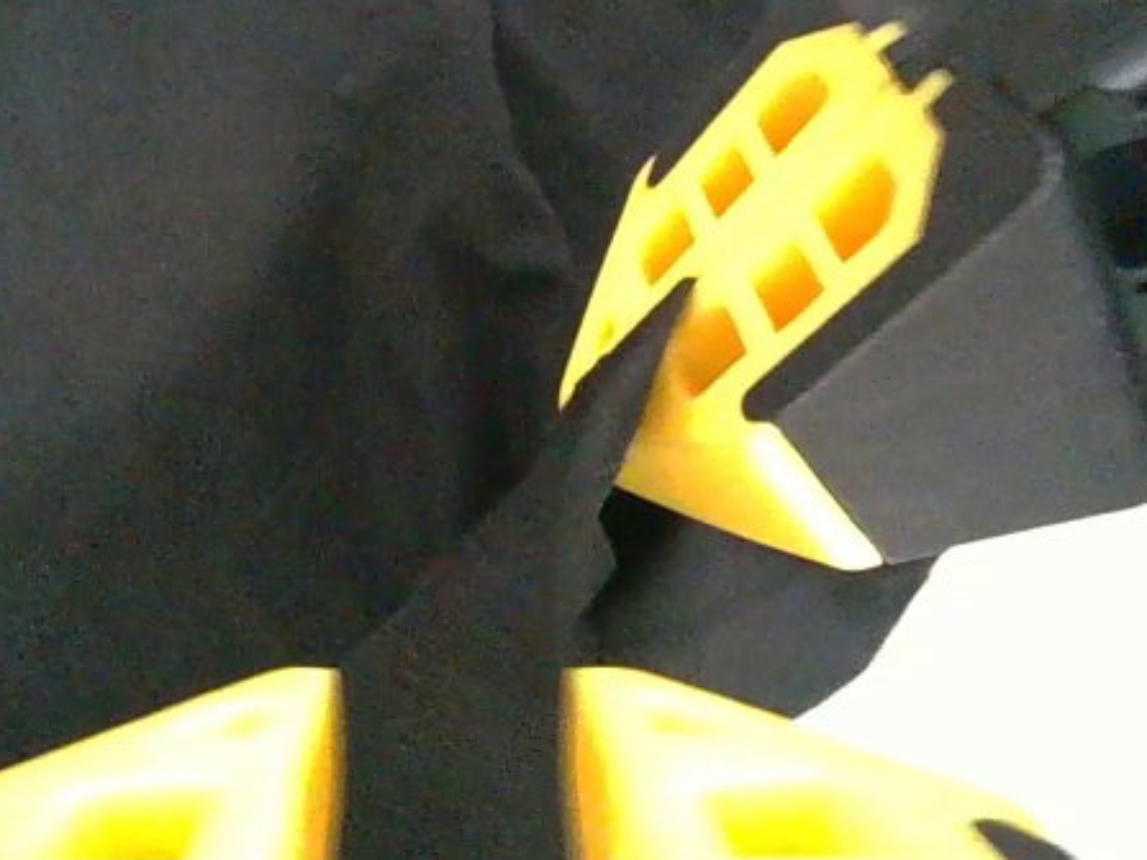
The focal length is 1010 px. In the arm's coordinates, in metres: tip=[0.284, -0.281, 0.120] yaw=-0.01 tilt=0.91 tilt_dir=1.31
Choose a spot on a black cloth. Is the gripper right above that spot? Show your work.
Black cloth: at (155, 114)
Spot straight below the gripper: (290, 754)
Offset right in the image ≈ -0.036 m
Offset up in the image ≈ 0.126 m
Image right, in the arm's axes = (cos(yaw), sin(yaw)) = (cos(-0.01), sin(-0.01)) = (1.000, -0.010)
Image up, in the arm's axes = (-sin(yaw), cos(yaw)) = (0.010, 1.000)
Move = offset right * image right + offset up * image up = -0.036 * (1.000, -0.010) + 0.126 * (0.010, 1.000) = (-0.035, 0.126) m
Target = tip + move = (0.284, -0.281) + (-0.035, 0.126) = (0.249, -0.155) m
Length of the move = sqrt((-0.035)^2 + 0.126^2) = 0.131 m
Lined up (within 0.02 m)? 0.131 >= 0.02, so no
